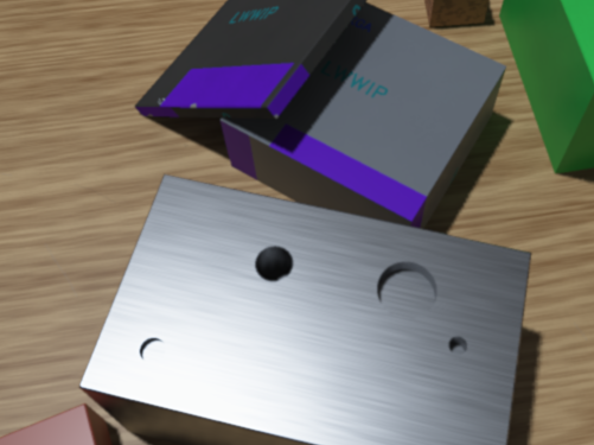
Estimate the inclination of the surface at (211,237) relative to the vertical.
90 deg.
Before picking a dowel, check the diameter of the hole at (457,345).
0.5 centimeters.
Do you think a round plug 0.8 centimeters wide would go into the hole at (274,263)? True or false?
True.
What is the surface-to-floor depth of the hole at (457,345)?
0.7 centimeters.
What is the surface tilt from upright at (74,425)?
90 deg.
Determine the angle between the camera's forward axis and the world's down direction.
26 deg.
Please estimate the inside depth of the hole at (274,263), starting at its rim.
1.8 centimeters.
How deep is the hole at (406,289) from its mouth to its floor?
0.6 centimeters.
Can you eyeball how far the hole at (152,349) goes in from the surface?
0.3 centimeters.
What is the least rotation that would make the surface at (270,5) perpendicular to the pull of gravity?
37 deg.
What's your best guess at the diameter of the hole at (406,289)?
1.7 centimeters.
